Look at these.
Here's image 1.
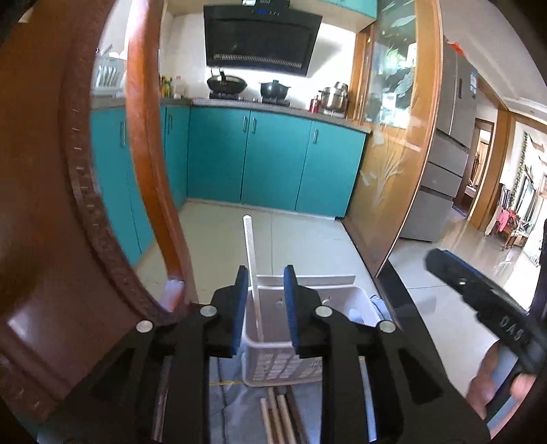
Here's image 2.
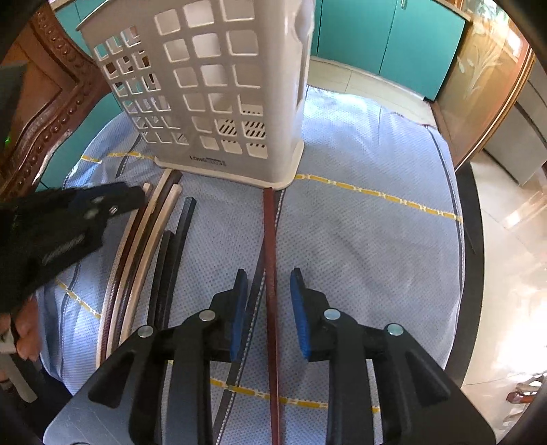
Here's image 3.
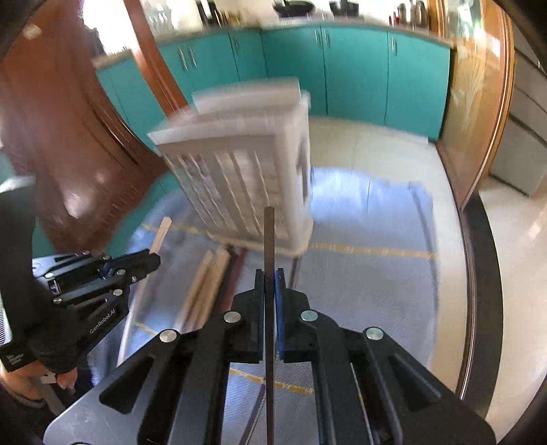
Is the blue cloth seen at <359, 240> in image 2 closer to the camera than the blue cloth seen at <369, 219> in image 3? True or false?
true
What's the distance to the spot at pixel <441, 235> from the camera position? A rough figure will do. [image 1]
~5 ft
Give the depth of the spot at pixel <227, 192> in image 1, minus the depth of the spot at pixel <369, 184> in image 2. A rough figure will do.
5 ft
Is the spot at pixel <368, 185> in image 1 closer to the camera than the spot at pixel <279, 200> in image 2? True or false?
false
